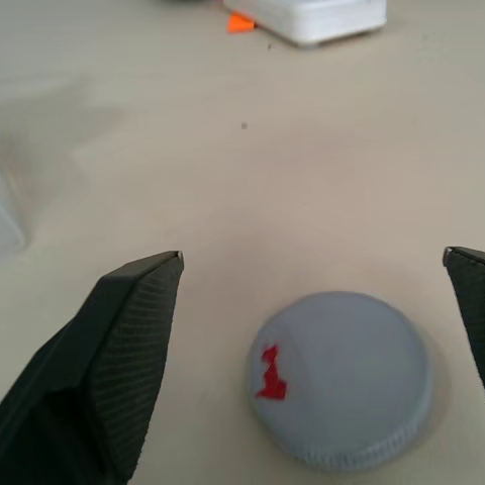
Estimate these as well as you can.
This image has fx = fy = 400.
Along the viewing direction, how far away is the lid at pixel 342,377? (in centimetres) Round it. The depth is 11 centimetres.
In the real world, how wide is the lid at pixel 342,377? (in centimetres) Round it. About 5 centimetres.
